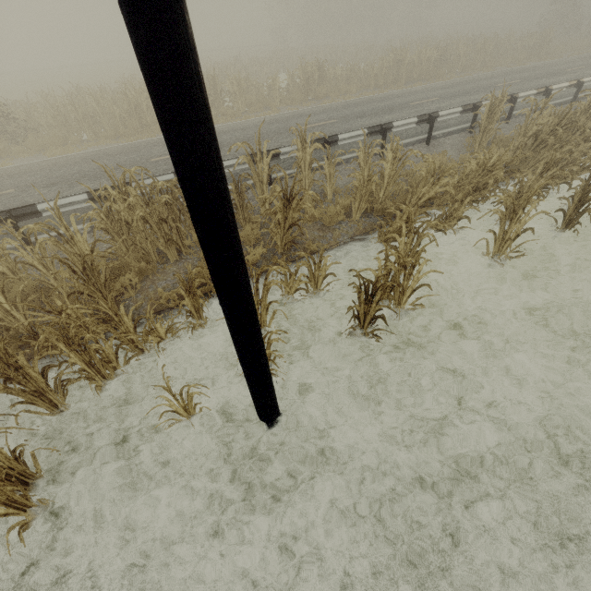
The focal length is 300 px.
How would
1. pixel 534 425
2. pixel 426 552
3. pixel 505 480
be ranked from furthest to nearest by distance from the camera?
1. pixel 534 425
2. pixel 505 480
3. pixel 426 552

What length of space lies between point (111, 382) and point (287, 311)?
123 inches

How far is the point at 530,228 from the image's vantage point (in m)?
5.59

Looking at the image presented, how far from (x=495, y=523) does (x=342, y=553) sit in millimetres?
1744

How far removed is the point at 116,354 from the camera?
14.5 feet

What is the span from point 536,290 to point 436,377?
3289 mm

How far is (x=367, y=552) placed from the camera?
3.15 meters

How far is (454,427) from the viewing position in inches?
160

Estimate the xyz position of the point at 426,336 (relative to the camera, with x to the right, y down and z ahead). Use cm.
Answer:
(232, 73, 524)

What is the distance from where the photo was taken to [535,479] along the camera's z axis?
3.57 meters

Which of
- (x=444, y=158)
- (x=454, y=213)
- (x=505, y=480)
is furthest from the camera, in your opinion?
(x=444, y=158)

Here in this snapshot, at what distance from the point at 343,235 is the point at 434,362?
3361 millimetres

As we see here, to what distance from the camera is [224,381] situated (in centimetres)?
472

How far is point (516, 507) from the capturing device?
11.1 ft

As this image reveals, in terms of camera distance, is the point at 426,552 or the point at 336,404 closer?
the point at 426,552

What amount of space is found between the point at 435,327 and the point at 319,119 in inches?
441

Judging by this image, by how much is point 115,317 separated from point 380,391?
4.06m

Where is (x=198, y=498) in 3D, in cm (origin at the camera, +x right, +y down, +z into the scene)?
(-118, 246, 358)

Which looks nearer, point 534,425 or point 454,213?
point 534,425

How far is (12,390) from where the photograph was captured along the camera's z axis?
3.60 m

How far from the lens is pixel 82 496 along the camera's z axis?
3652 millimetres

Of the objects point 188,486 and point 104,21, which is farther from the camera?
point 104,21
